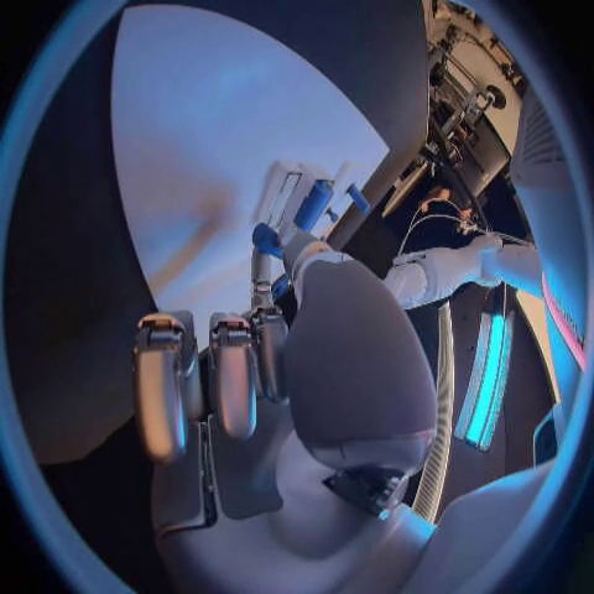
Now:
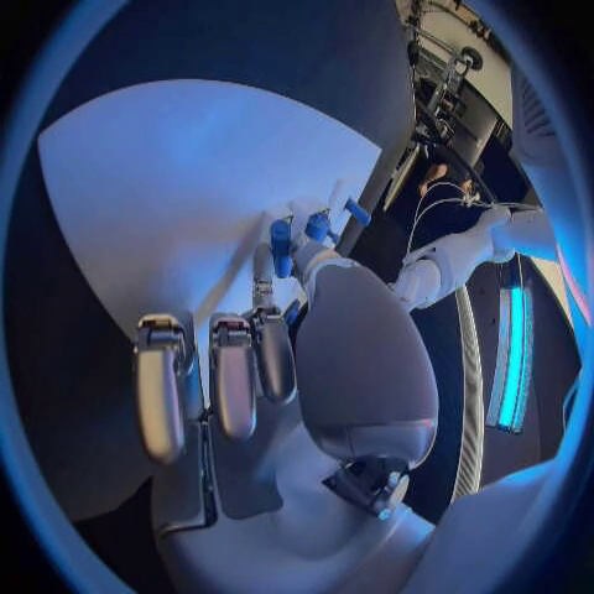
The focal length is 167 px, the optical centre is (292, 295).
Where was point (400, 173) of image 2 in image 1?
[403, 185]
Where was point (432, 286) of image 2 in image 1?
[417, 290]
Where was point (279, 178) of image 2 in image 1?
[295, 137]
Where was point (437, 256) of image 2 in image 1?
[426, 263]
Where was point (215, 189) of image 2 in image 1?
[243, 124]
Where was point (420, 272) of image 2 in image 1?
[407, 274]
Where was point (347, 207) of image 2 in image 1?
[349, 191]
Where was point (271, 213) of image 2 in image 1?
[284, 165]
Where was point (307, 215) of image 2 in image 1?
[314, 179]
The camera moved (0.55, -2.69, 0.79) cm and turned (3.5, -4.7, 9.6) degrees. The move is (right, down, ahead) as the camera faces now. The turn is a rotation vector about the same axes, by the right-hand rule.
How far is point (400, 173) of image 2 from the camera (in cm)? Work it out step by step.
Same point in image 1: (403, 185)
Lens distortion: too large to triangulate
Depth by eye ≈ 115.9 cm
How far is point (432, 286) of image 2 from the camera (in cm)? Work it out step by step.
Same point in image 1: (417, 290)
Lens distortion: too large to triangulate
Depth by eye ≈ 29.3 cm
